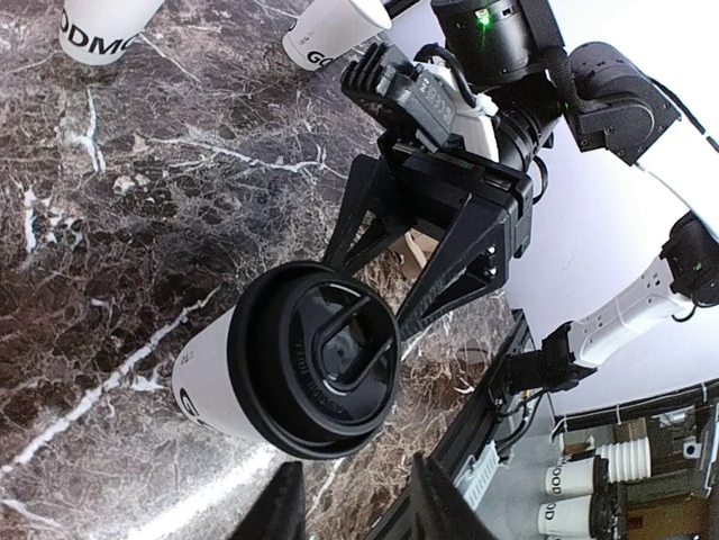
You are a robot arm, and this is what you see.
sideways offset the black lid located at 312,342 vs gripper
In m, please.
In the left-right direction, the black lid located at 312,342 is displaced from the claw by 0.017 meters left.
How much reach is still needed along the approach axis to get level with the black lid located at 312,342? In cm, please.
The approach-axis offset between the TCP and the black lid located at 312,342 is 5.7 centimeters.
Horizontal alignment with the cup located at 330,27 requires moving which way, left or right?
Aligning the TCP with the cup located at 330,27 requires a shift to the left.
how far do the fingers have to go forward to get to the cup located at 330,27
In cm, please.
Counting only the direction the gripper points, the cup located at 330,27 is ahead of the jaw tips by 38.0 centimeters.
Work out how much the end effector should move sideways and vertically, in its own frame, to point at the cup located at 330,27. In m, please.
The sideways and vertical offset from the gripper's axis to the cup located at 330,27 is 0.026 meters left and 0.183 meters up.
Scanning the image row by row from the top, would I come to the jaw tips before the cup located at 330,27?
No.
